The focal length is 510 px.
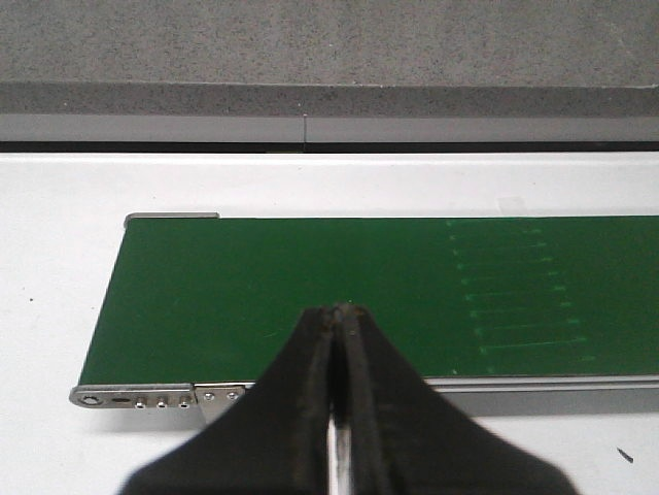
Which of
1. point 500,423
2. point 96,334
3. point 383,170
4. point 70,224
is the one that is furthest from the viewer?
point 383,170

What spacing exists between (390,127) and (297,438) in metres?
0.55

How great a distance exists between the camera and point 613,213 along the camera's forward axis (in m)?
0.55

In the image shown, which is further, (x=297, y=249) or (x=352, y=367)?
(x=297, y=249)

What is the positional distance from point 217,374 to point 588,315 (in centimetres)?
27.7

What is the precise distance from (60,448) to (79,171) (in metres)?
0.30

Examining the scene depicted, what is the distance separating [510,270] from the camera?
0.41 m

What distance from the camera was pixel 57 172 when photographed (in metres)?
0.56

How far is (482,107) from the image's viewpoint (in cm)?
56.2

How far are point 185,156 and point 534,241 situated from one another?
0.39 metres

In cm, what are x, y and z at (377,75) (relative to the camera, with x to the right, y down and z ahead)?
(5.0, -16.2, 54.6)

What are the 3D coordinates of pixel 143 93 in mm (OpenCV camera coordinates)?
(-193, -138, 529)

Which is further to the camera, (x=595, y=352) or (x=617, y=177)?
(x=617, y=177)

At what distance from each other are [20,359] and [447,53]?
0.52 meters

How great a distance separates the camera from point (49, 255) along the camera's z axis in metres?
0.49

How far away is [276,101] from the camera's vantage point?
543 mm

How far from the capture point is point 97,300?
45.9cm

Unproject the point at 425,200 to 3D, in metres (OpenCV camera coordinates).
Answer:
(0.105, -0.029, 0.560)

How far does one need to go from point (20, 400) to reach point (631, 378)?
0.45 m

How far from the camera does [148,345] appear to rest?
35.8 cm

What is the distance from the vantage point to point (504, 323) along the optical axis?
1.248 feet

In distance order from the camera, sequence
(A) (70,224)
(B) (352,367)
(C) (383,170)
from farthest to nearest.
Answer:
(C) (383,170) → (A) (70,224) → (B) (352,367)
